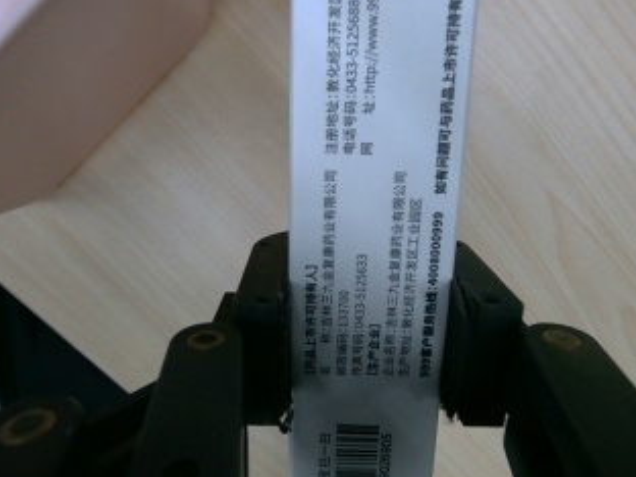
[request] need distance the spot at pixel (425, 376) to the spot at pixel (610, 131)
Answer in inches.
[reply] about 8.6 inches
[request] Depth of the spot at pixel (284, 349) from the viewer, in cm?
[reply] about 7.9 centimetres
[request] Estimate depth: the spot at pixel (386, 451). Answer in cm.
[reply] about 9.1 centimetres
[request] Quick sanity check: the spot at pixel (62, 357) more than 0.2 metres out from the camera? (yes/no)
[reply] yes
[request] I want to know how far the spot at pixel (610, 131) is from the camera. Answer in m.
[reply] about 0.236 metres
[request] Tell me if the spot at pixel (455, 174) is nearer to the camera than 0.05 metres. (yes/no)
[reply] no
